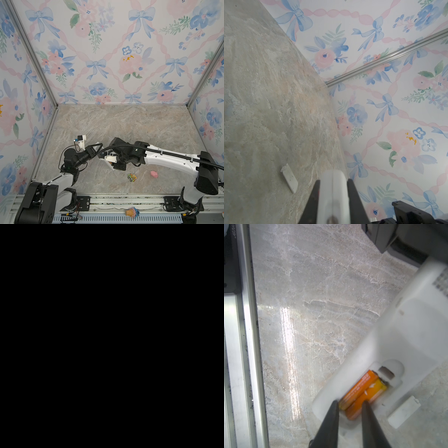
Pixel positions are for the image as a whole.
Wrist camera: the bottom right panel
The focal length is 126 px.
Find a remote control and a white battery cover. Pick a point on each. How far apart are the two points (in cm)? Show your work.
Remote control: at (423, 332), depth ≈ 7.4 cm
White battery cover: at (404, 412), depth ≈ 21.7 cm
Offset across the image ≈ 13.5 cm
Depth offset = 21.7 - 7.4 = 14.3 cm
Total distance = sqrt(offset across the image^2 + depth offset^2) = sqrt(13.5^2 + 14.3^2) = 19.7 cm
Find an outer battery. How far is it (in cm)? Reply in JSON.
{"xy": [371, 394], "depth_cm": 9.2}
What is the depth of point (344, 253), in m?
0.210
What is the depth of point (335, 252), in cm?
20.8
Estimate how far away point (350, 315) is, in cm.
21.1
